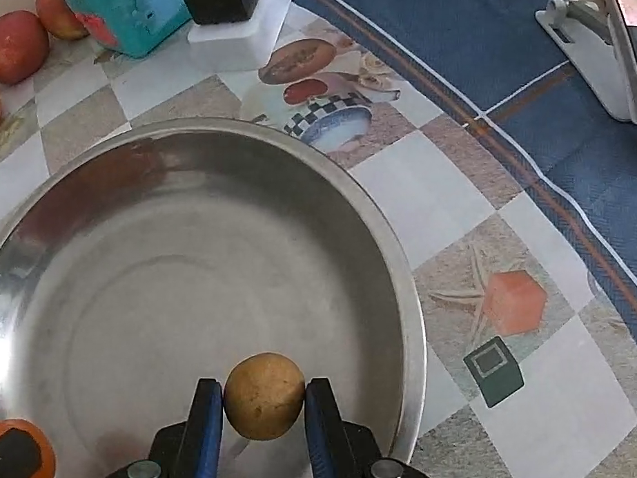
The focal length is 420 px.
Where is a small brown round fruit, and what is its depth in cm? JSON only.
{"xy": [263, 396], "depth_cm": 12.1}
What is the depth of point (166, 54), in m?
0.285
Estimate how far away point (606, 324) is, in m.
0.145
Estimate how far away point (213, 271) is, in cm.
20.7
